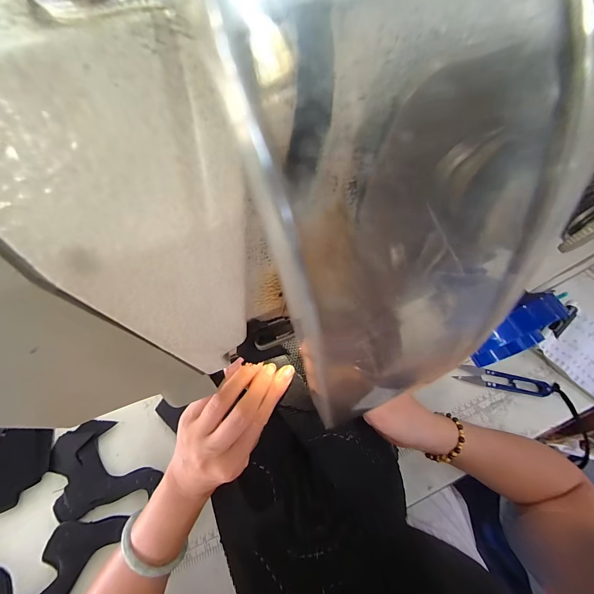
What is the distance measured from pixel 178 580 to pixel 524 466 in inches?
15.63

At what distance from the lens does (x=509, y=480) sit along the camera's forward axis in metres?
0.31

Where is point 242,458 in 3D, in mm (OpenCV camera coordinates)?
(-40, 119, 219)

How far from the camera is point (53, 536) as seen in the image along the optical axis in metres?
0.35

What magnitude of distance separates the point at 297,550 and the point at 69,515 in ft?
0.95

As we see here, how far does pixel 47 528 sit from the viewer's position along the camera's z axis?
364 mm

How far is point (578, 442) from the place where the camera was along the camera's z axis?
0.40m

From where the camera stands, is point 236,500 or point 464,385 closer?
point 236,500

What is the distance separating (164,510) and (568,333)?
22.34 inches

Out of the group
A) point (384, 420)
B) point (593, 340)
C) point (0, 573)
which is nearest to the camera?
point (384, 420)

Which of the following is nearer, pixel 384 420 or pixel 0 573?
pixel 384 420

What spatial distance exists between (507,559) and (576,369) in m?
0.56

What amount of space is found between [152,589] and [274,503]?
0.14 meters

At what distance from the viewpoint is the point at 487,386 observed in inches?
16.58

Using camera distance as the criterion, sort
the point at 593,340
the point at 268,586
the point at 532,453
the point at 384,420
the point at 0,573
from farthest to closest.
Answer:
the point at 593,340
the point at 0,573
the point at 532,453
the point at 268,586
the point at 384,420

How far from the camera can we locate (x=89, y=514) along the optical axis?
372mm

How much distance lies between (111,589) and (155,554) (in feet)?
0.20

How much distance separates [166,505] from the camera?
256mm

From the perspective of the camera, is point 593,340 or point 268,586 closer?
point 268,586

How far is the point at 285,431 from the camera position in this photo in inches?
13.12

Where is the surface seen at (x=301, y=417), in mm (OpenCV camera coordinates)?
(5, 138, 340)

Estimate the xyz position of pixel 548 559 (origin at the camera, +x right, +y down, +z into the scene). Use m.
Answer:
(0.286, 0.298, 0.338)

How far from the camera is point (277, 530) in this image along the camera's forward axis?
30.0 cm
